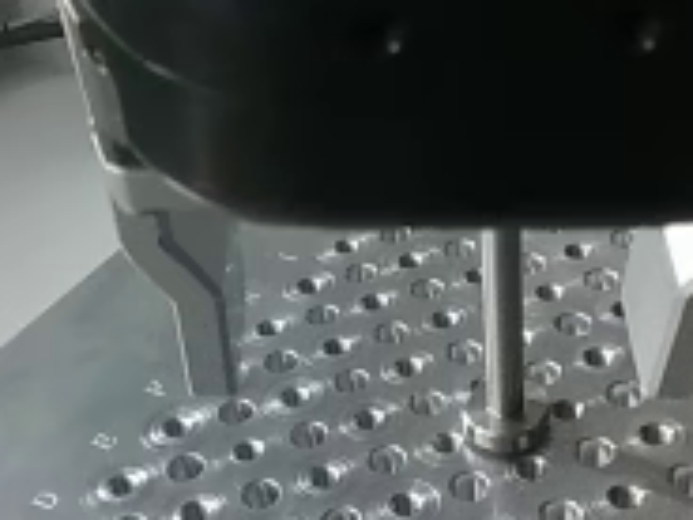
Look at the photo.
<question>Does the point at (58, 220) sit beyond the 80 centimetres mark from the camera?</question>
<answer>yes</answer>
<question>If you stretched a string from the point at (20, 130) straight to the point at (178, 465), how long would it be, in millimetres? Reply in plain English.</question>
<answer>From the point at (20, 130) to the point at (178, 465) it is 1767 millimetres.</answer>
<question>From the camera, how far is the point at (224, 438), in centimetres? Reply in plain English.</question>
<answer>Relative to the camera, the point at (224, 438) sits at a depth of 26.0 centimetres.</answer>
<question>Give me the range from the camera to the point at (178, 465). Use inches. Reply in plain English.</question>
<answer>The distance between the lens and the point at (178, 465) is 10.0 inches.</answer>
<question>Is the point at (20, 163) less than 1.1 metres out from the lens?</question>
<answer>no</answer>
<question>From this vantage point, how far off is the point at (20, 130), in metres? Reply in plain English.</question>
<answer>The z-distance from the camera to the point at (20, 130) is 1.927 metres.</answer>
